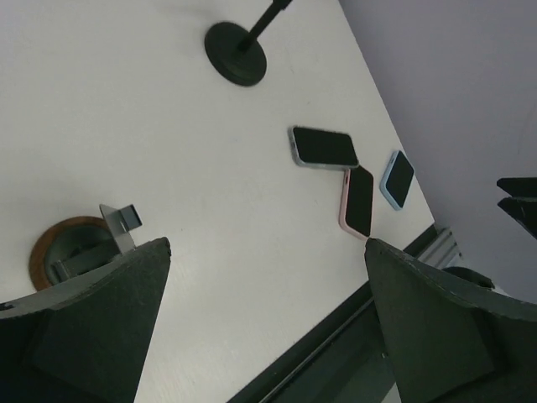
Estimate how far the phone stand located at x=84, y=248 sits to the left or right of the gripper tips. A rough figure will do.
Estimate: 18 cm left.

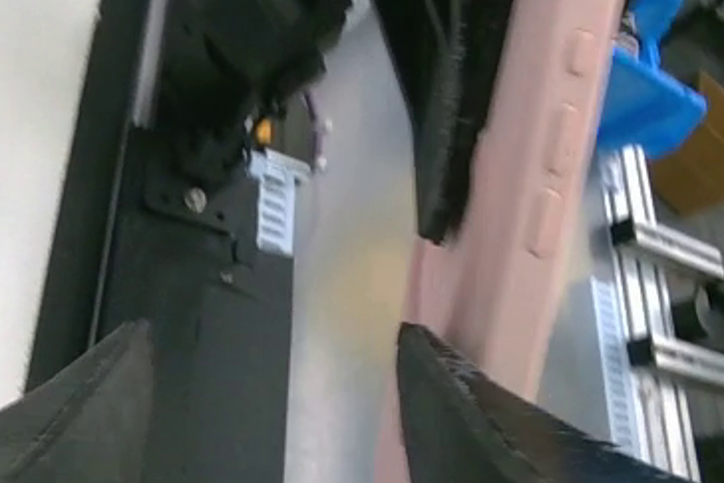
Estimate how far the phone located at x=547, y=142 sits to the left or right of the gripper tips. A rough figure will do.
Estimate: 5 cm right.

